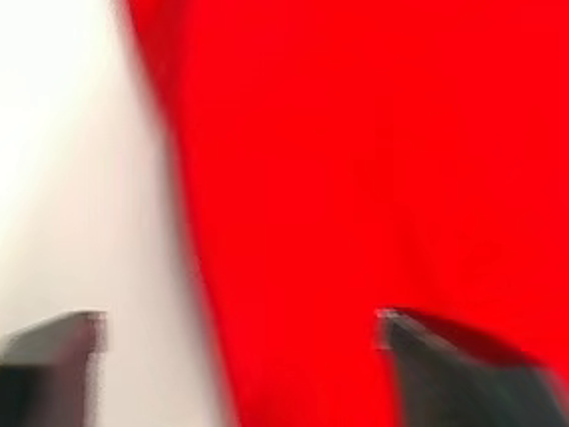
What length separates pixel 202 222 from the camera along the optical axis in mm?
175

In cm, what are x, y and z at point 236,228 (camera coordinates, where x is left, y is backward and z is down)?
(1.1, -17.5, 0.3)

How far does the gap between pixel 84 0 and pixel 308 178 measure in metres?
0.09

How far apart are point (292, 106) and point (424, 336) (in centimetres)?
11.2

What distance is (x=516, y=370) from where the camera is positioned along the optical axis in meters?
0.08

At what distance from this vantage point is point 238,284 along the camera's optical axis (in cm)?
16.9

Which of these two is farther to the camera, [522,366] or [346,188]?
[346,188]

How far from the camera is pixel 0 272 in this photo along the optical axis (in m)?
0.18

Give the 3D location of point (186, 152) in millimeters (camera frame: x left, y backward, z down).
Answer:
(23, -185, -14)

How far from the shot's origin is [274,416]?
15.6 cm

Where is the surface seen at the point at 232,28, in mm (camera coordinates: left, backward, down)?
(14, -204, -48)

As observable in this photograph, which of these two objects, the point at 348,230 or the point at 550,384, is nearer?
the point at 550,384

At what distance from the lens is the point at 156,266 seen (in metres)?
0.18

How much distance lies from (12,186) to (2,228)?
1.2 centimetres

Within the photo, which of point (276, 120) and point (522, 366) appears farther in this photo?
point (276, 120)

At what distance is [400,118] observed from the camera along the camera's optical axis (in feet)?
0.64

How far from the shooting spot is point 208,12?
0.21m

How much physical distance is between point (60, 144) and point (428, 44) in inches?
3.82

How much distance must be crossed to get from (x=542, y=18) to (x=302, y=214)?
0.277 feet

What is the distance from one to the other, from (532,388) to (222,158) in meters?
0.12

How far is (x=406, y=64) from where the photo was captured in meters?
0.20
